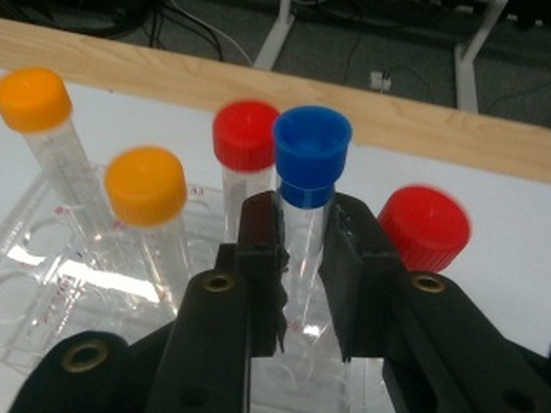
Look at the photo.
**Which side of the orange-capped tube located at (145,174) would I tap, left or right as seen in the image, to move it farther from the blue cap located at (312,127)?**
right

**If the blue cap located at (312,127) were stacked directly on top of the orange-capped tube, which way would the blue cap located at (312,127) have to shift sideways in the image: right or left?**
left

